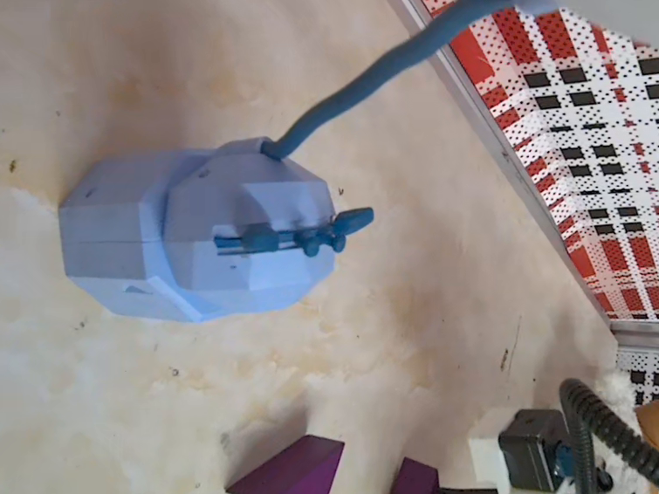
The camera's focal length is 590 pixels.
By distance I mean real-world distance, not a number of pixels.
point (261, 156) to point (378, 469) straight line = 10 in.
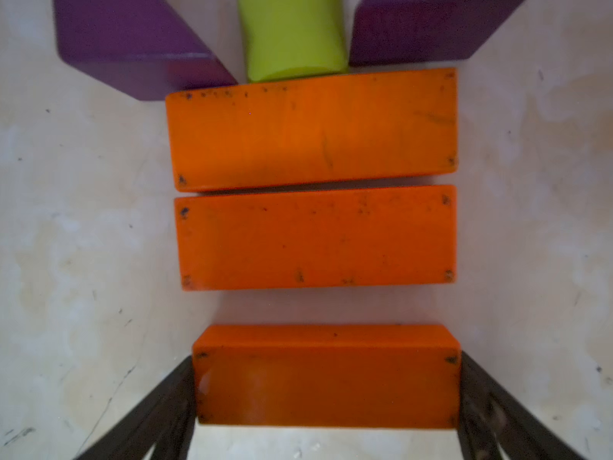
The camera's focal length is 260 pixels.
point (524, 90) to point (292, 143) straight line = 3 in.
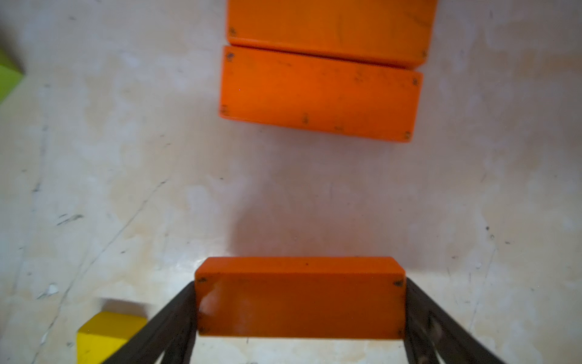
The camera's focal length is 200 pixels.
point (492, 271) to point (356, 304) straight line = 4 in.
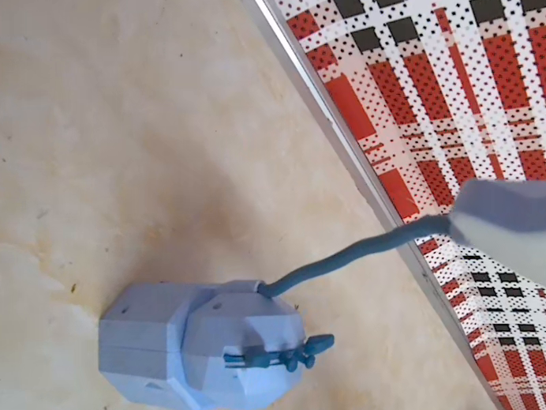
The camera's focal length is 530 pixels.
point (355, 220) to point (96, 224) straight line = 10 in.
